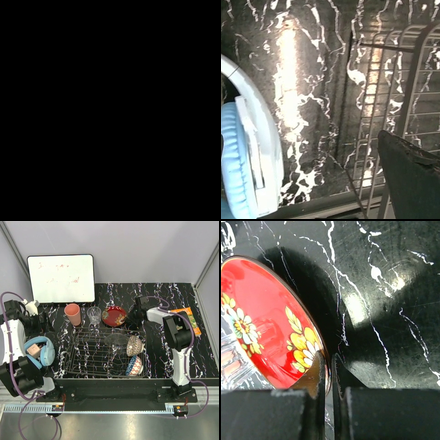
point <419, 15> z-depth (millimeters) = 343
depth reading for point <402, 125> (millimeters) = 241
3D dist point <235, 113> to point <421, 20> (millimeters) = 261
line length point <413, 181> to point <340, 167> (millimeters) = 275
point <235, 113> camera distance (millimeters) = 230
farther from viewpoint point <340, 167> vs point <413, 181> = point <340, 167>
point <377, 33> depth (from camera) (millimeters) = 329
